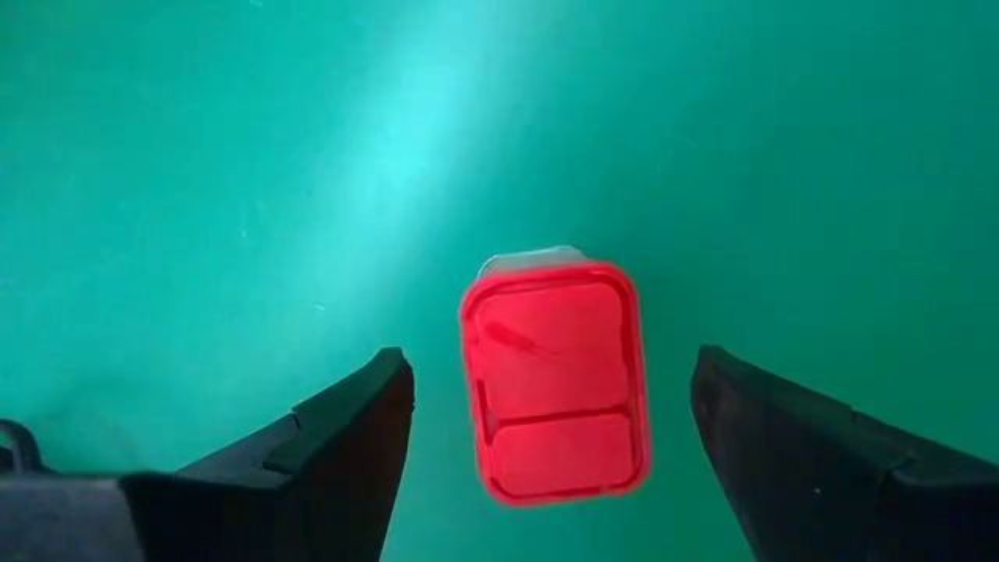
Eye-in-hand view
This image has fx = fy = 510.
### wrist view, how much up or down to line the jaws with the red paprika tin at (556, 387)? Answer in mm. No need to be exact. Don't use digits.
twenty millimetres down

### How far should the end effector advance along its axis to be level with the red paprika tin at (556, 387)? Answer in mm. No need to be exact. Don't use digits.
twenty-seven millimetres

